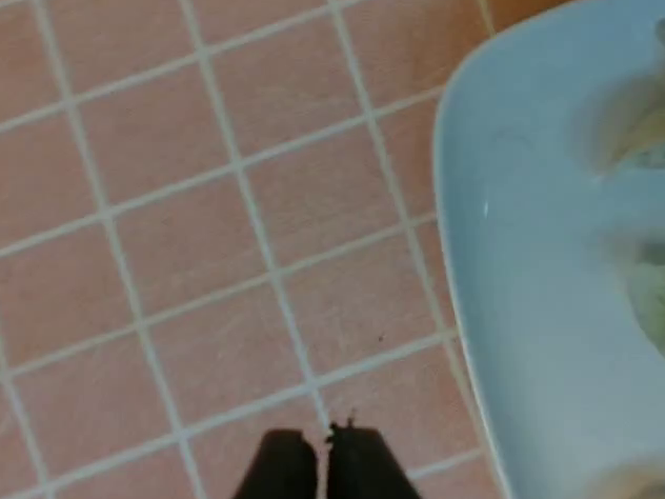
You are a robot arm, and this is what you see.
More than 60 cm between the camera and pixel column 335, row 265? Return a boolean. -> False
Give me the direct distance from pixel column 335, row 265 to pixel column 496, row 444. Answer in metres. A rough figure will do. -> Roughly 0.08 m
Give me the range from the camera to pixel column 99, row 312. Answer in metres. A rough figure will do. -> Roughly 0.32 m
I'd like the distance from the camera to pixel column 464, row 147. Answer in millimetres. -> Roughly 310 mm
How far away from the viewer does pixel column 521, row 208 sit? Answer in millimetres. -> Roughly 318 mm
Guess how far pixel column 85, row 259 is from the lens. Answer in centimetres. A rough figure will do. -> Roughly 32 cm
